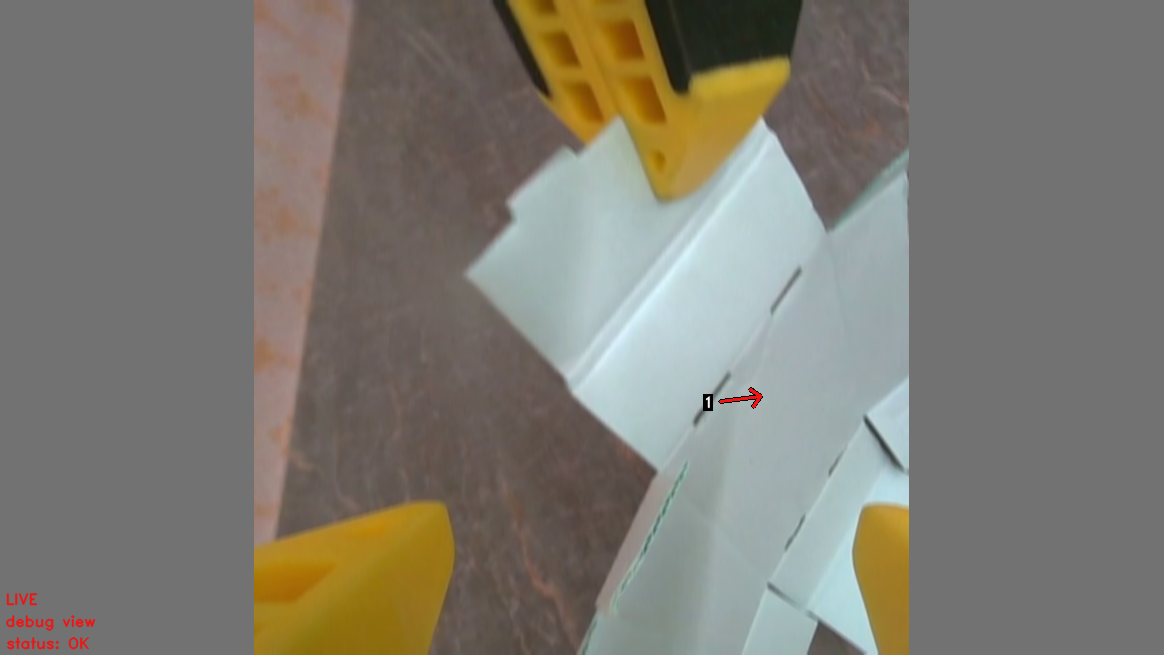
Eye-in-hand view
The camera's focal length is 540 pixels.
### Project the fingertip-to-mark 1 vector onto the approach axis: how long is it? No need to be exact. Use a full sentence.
In the gripper's forward direction, the gap from the tips to mark 1 measures 89 mm.

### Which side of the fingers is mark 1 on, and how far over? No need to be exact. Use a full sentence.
With respect to the gripper tips, the lateral displacement of mark 1 is 38 mm to the right.

